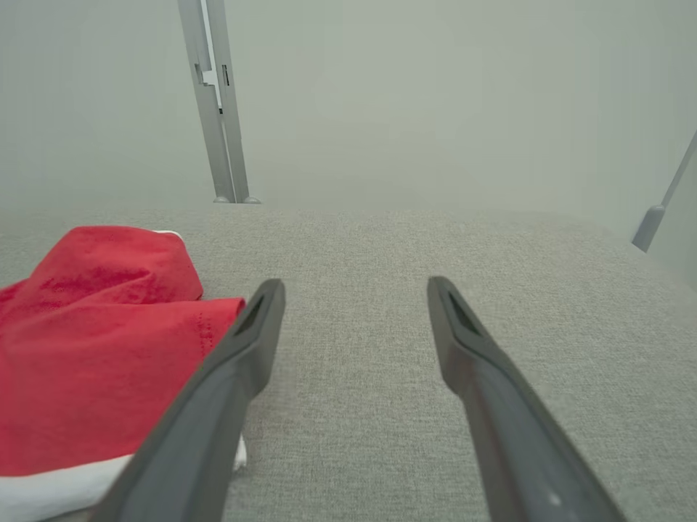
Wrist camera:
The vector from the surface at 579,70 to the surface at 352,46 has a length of 17.1 inches.
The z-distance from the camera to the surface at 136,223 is 15.5 inches.
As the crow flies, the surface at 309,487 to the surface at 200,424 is 5.5 inches.
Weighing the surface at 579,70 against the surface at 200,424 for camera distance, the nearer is the surface at 200,424.
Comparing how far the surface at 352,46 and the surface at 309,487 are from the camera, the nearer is the surface at 309,487.
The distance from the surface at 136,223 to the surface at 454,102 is 23.8 inches.
